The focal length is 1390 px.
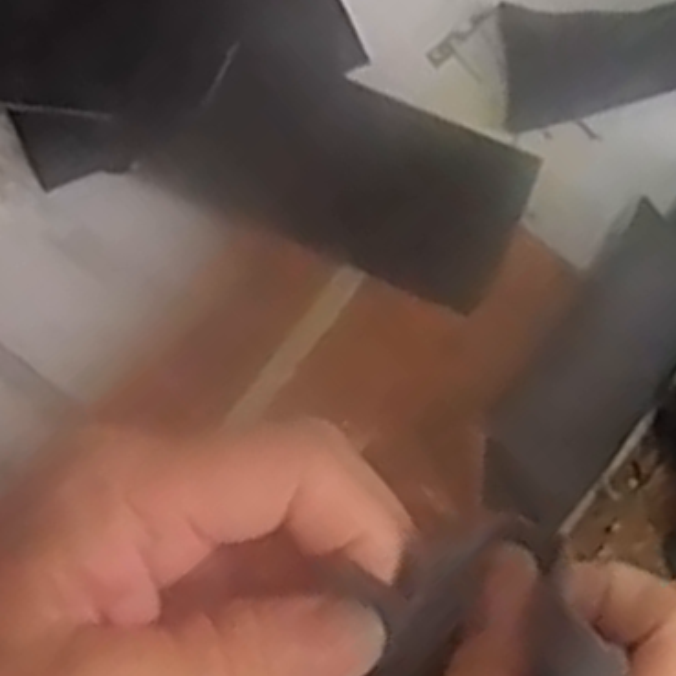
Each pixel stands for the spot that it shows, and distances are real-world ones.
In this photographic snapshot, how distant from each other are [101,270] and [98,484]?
0.769ft

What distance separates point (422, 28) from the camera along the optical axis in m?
0.475

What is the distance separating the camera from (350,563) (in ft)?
0.816

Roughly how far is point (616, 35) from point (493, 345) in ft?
0.364

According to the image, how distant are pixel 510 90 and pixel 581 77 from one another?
0.025 m

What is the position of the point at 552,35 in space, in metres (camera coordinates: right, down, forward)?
(0.072, -0.101, 0.462)

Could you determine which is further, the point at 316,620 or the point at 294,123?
the point at 294,123

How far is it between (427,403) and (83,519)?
8.18 inches

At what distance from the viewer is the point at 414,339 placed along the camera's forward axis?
1.450 feet

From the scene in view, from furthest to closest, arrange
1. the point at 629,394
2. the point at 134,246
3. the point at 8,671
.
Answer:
the point at 134,246 → the point at 629,394 → the point at 8,671

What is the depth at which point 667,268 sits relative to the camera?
1.427 ft

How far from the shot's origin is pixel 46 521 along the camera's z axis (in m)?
0.238

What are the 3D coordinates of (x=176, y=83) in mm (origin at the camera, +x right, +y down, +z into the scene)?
(-54, -85, 475)

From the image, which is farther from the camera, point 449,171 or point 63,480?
point 449,171

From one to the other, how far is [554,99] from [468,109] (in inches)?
1.15

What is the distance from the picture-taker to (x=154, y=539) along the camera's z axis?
241 mm

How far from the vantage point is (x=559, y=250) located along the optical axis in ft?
1.466

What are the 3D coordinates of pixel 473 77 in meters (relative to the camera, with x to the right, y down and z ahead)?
(0.046, -0.088, 0.469)

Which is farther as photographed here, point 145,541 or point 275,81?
point 275,81

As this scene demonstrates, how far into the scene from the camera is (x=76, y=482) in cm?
24.0

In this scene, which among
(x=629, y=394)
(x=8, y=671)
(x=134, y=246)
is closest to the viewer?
(x=8, y=671)

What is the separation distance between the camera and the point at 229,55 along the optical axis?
47.5 cm
